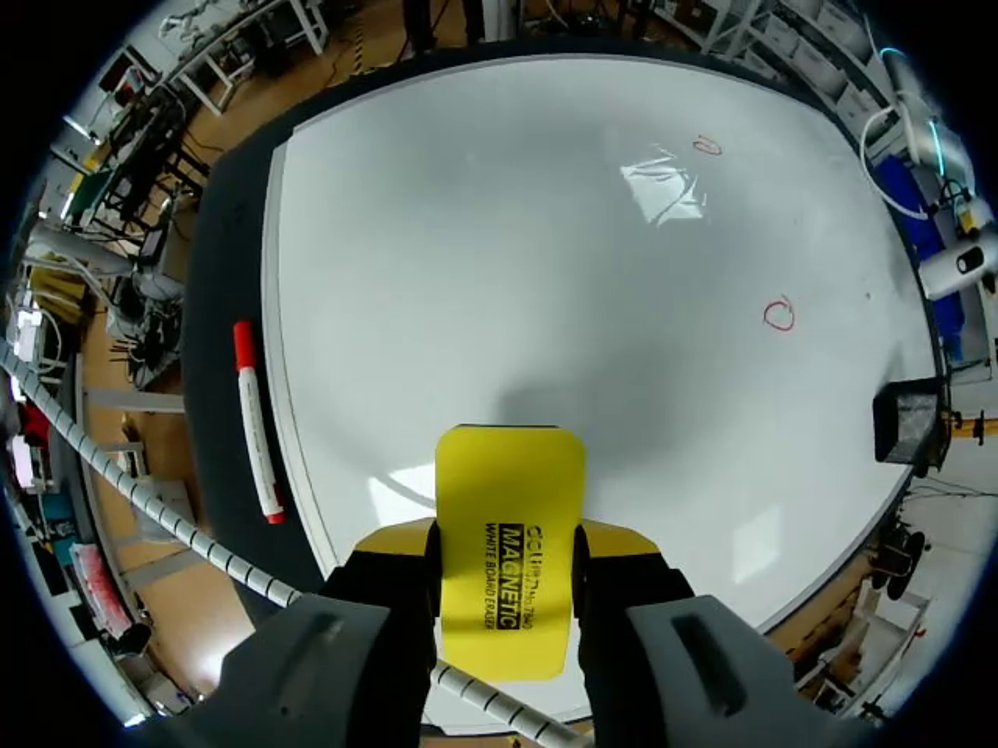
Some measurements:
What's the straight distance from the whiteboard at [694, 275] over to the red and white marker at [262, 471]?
~31.9cm

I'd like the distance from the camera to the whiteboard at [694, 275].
Depth: 18.4cm.

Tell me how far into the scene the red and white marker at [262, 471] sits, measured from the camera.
That's 17.3cm.

